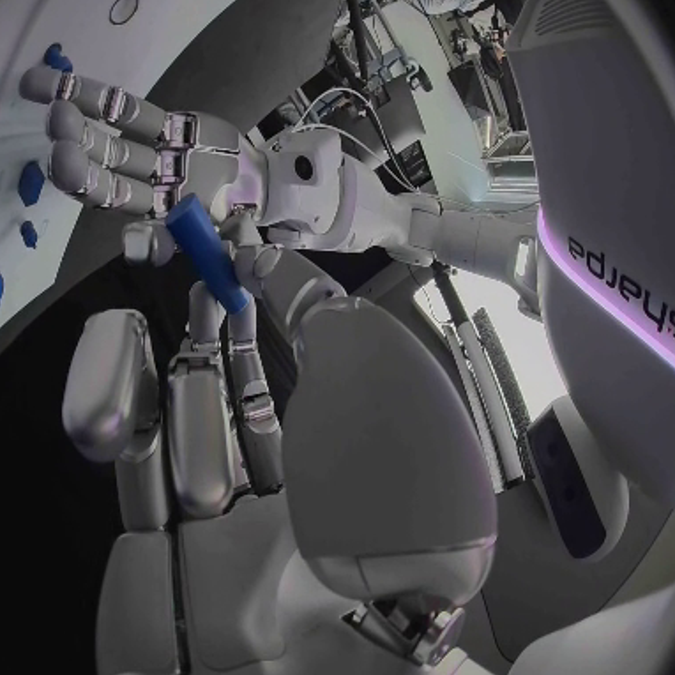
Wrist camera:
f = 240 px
Can you tell how far the spot at pixel column 416, row 151 is from the camera?
Answer:
273.4 cm
Determine the distance from the spot at pixel column 324, row 103 to the spot at pixel column 416, row 151.
Answer:
216.9 cm
Is it the spot at pixel column 504, row 257 or the spot at pixel column 421, row 154 that's farther from the camera?
Answer:
the spot at pixel column 421, row 154
What's the camera's distance to the spot at pixel column 492, row 251?
Answer:
36.6 cm
How far from the spot at pixel column 493, row 239 is the spot at pixel column 331, row 112?
Answer:
139.7 cm
